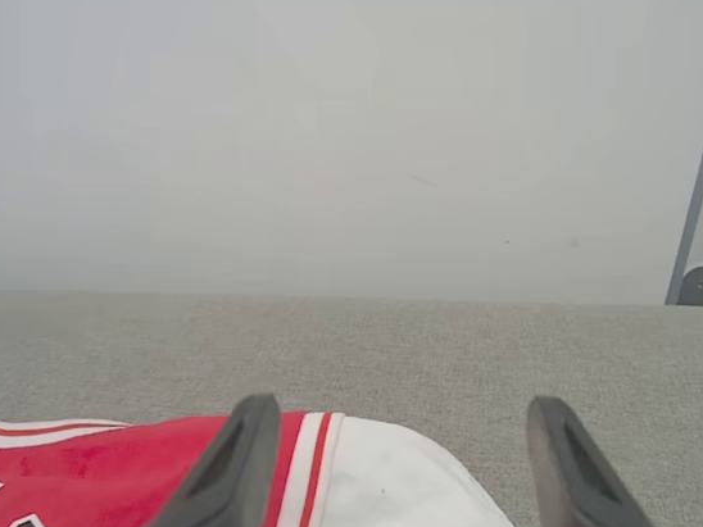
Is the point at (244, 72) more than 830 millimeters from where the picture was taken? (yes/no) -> No
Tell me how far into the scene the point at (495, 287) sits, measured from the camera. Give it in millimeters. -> 644
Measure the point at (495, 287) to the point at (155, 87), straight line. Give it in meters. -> 0.373
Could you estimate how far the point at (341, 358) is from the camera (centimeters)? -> 39.9
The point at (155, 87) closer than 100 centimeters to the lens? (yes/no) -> Yes
